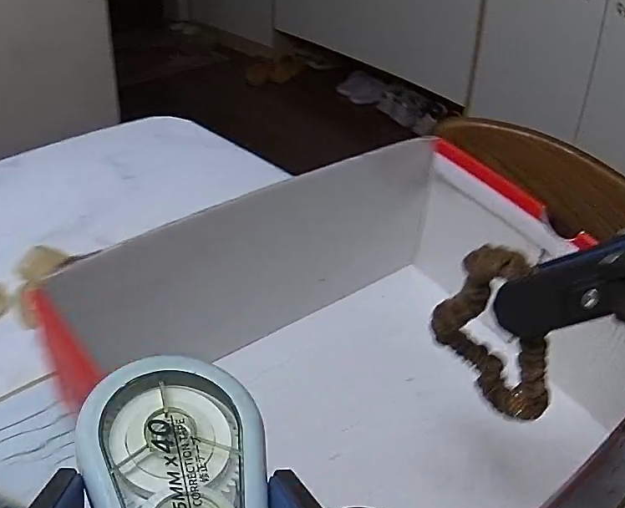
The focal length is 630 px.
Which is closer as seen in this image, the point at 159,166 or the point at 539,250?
the point at 539,250

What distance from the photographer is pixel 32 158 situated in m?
0.568

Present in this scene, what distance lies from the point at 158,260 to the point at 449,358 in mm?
206

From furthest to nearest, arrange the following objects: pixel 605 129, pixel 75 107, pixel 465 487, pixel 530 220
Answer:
pixel 605 129
pixel 75 107
pixel 530 220
pixel 465 487

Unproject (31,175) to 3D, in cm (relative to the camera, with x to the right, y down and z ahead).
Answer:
(-26.0, -8.0, 54.4)

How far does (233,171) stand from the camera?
571 millimetres

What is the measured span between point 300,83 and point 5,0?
1705 millimetres

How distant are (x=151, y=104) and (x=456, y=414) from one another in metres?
2.321

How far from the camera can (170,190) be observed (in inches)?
21.16

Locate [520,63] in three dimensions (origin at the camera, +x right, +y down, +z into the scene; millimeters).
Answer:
(697, -623, 1909)

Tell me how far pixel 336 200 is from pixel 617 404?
0.221 m

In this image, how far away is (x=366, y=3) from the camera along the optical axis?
2.269 meters

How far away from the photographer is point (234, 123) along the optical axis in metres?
2.357

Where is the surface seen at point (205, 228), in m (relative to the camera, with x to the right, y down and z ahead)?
(-0.056, -0.014, 0.325)

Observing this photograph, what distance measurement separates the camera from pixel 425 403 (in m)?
0.376

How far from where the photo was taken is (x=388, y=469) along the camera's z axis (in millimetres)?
334

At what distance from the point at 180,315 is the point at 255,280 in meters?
0.052

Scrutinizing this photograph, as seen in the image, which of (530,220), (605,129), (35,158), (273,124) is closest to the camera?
(530,220)

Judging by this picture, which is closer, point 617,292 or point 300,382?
point 617,292

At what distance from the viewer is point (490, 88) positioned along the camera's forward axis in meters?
2.041

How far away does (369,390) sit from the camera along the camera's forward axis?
0.378 metres

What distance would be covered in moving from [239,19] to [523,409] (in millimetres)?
2909

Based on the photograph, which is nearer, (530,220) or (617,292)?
(617,292)
